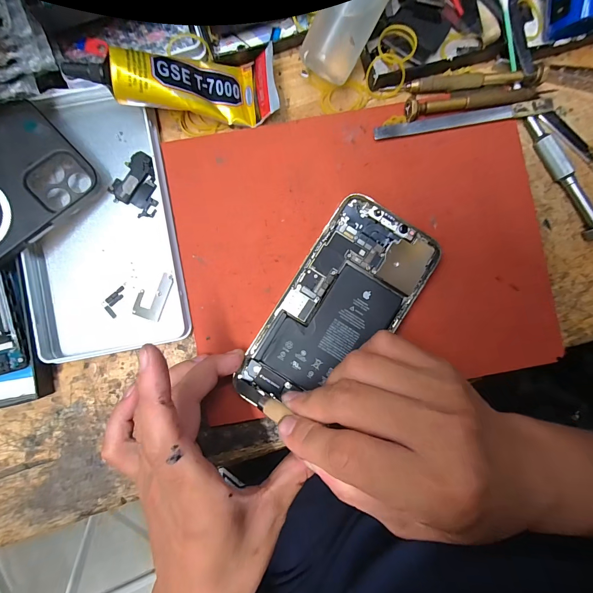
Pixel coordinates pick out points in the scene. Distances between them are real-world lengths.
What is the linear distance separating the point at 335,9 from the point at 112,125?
0.17 meters

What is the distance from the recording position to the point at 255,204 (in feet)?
0.74

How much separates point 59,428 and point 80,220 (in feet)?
0.49

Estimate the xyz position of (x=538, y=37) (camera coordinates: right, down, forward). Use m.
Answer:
(0.178, -0.190, 0.230)

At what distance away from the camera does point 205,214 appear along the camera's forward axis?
22.4 centimetres

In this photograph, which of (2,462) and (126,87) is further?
(2,462)

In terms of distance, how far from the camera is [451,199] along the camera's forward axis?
0.23 metres

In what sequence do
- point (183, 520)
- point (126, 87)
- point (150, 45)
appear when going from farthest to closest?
point (150, 45) > point (126, 87) > point (183, 520)

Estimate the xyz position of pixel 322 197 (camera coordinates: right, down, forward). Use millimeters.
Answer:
(19, -71, 224)

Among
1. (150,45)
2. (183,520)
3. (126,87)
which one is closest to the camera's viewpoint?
(183,520)

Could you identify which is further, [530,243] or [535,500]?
[530,243]

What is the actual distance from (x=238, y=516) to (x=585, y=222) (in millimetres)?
300

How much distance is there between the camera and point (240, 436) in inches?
8.77

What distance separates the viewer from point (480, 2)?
215mm

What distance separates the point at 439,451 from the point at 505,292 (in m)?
0.14

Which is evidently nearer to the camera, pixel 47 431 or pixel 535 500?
pixel 535 500

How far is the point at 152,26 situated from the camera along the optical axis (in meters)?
0.21

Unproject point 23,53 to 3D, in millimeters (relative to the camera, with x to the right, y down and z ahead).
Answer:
(-161, -143, 185)

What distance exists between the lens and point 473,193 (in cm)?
22.6

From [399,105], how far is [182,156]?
16.0 centimetres

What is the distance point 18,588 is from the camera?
798mm

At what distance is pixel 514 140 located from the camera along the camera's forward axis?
8.88 inches

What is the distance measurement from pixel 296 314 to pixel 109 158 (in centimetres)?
17.3
